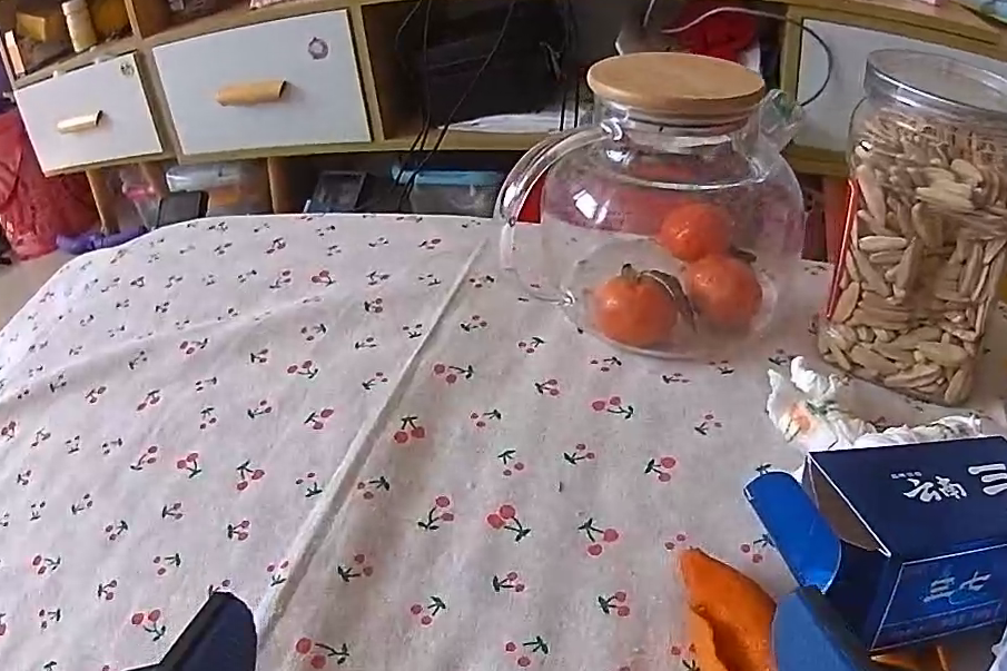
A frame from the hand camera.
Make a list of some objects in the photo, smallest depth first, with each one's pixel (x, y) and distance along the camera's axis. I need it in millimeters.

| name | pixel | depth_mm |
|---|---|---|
| crumpled white paper | [810, 407] | 268 |
| glass jar | [670, 224] | 299 |

